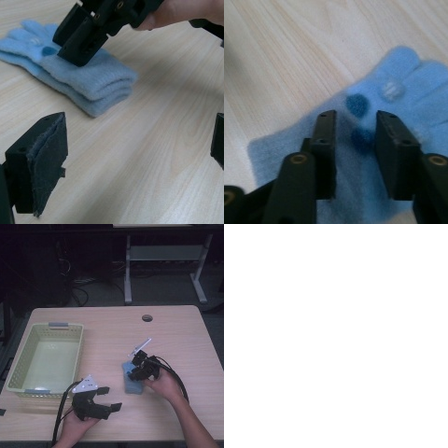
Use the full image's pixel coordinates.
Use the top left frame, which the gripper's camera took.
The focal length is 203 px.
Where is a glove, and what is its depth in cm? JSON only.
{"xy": [103, 84], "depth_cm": 17.0}
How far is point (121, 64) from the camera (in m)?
0.194
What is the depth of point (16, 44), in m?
0.189
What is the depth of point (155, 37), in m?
0.318
